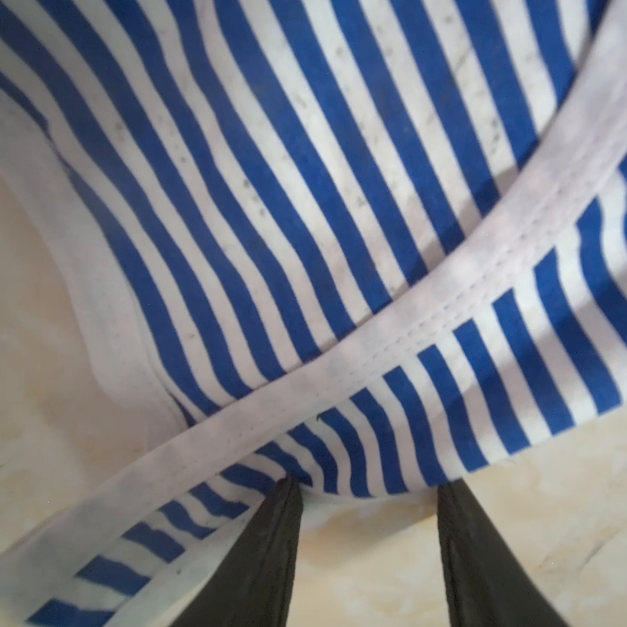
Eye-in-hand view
<question>so is the striped cloth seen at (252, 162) left of the tool tip or what</question>
<answer>yes</answer>
<question>In the eye-in-hand camera, how far vertically is the striped cloth from the gripper's approach line? I need it in millimeters.</question>
<answer>Jog 80 mm up.</answer>
<question>Depth reading at the striped cloth? I need it in millimeters.</question>
<answer>That's 69 mm.</answer>
